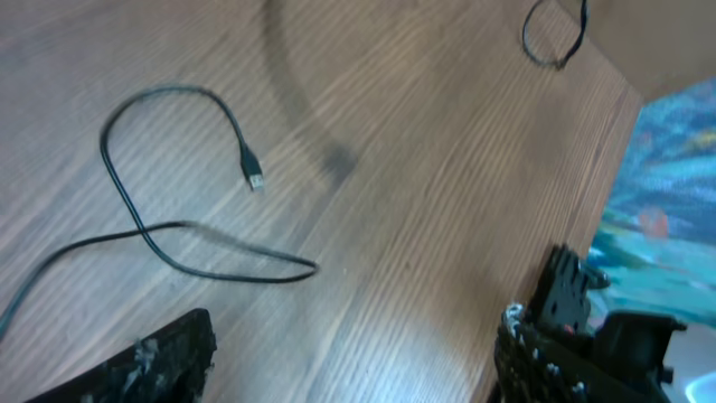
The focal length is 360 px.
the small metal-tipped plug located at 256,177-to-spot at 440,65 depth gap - 0.134 meters
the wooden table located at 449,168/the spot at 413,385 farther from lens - The wooden table located at 449,168
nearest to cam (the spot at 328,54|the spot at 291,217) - The spot at 291,217
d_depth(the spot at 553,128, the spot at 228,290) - 0.225 meters
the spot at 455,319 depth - 0.422 meters
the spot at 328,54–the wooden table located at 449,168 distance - 0.206 meters
